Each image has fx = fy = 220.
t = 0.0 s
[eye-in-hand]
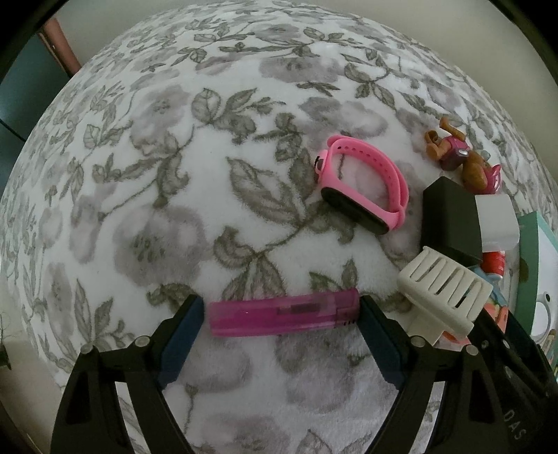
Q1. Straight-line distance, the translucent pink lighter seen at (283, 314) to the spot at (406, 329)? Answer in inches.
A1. 3.2 in

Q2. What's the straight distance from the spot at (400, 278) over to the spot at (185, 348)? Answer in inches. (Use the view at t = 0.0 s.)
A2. 4.5 in

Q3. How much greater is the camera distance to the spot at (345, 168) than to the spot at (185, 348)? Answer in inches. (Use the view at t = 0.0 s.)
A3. 1.8 in

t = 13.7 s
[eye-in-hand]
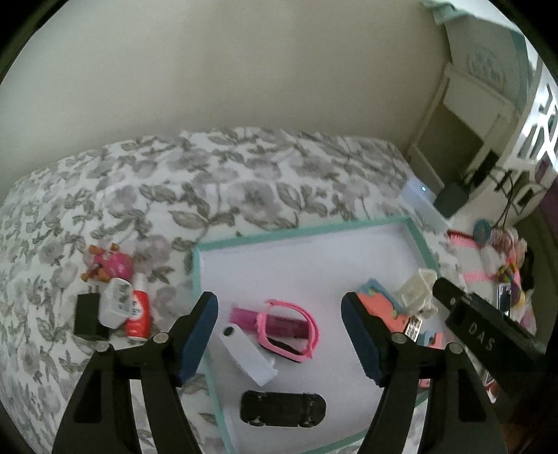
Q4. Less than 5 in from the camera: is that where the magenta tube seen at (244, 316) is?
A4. no

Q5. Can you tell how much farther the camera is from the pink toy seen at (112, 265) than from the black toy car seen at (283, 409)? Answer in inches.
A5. 1.6 in

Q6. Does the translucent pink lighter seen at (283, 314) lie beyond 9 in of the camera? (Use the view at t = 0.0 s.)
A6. no

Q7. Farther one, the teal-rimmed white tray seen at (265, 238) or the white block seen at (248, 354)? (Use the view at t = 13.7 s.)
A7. the teal-rimmed white tray

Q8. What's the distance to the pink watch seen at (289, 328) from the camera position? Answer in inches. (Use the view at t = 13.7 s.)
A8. 7.5 in

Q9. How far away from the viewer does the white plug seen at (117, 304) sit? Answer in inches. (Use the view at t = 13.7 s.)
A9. 6.2 in

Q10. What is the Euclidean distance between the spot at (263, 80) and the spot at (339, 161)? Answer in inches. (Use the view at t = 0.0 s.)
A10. 3.9 in

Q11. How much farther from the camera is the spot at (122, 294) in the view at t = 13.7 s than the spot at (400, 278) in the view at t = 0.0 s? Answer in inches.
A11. 2.4 in

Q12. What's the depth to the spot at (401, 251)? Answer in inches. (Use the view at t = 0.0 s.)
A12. 4.6 in

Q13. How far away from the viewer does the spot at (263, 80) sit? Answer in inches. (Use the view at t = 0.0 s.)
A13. 5.7 in

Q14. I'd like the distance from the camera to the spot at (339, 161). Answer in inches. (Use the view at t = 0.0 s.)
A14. 5.1 in

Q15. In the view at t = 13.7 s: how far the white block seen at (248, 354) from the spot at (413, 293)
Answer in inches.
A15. 7.3 in

